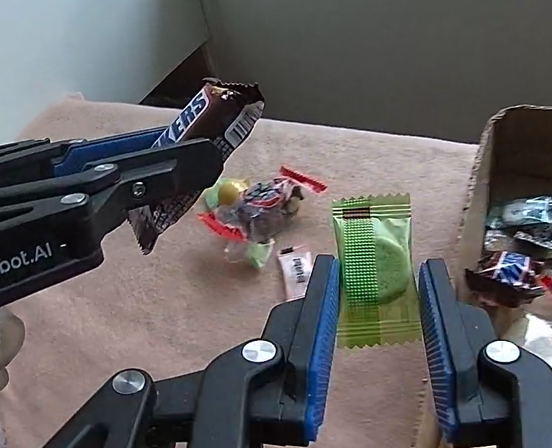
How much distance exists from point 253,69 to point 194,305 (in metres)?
0.739

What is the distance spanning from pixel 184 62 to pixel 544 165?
33.16 inches

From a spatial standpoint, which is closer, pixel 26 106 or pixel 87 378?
pixel 87 378

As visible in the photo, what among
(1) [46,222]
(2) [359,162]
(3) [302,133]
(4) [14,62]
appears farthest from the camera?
(4) [14,62]

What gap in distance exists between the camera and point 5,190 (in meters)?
0.113

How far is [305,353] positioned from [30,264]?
0.068 m

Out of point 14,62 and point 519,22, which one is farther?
point 519,22

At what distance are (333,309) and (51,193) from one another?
0.086 meters

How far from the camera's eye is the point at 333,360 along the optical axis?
245 millimetres

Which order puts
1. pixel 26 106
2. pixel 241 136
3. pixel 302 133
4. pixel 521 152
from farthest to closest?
pixel 26 106 → pixel 302 133 → pixel 521 152 → pixel 241 136

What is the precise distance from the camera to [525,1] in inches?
21.20

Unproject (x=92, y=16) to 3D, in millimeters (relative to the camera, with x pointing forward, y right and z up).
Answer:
(625, -333, 330)

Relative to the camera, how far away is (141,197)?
140mm

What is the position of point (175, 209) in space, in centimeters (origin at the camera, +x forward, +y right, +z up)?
(16.7, -4.0, 0.5)

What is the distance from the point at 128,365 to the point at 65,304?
0.090 meters

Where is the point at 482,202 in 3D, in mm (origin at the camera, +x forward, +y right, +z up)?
(248, 129, 12)

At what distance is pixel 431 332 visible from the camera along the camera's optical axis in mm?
92

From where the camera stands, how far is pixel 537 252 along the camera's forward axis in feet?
0.790

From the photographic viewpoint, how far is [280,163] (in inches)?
14.54

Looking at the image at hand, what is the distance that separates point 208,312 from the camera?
290mm

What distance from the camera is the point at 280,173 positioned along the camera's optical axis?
35.3 cm

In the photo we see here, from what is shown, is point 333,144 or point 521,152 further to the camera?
point 333,144

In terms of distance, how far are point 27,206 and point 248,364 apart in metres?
0.070
